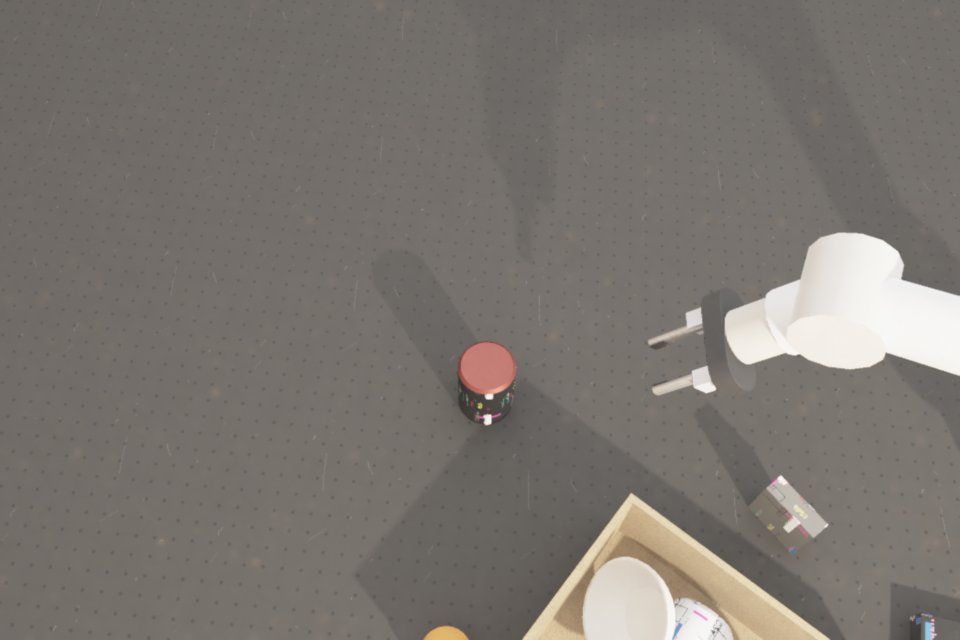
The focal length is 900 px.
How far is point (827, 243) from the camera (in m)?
0.927
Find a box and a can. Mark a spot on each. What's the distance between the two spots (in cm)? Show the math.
Box: at (787, 515), depth ≈ 108.2 cm
Can: at (486, 382), depth ≈ 111.6 cm
Offset across the image ≈ 39.6 cm
Depth offset = 111.6 − 108.2 = 3.4 cm
Distance = √(offset across the image² + depth offset²) = √(39.6² + 3.4²) = 39.7 cm
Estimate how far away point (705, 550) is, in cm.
101.1
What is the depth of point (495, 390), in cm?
111.3
